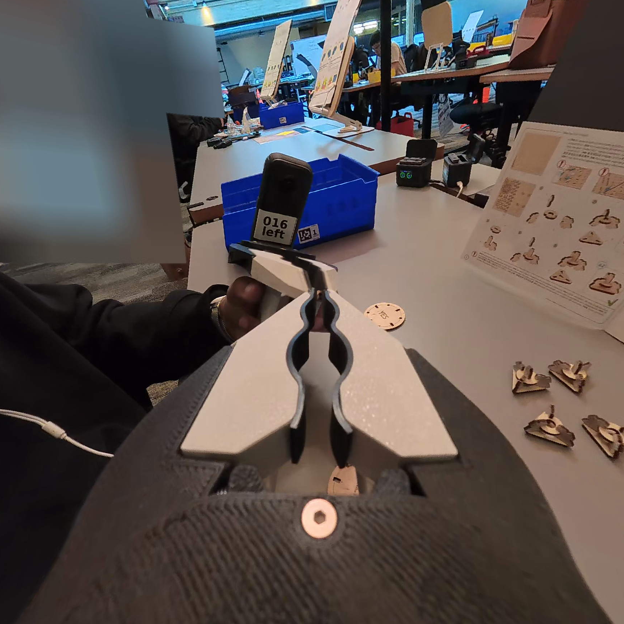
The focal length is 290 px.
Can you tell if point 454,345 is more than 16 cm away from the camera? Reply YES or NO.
YES.

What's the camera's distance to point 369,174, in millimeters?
532

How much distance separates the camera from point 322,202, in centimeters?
50.7

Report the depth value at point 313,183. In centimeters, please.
67.6

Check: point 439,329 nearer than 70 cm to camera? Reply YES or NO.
YES.

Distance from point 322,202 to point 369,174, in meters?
0.110

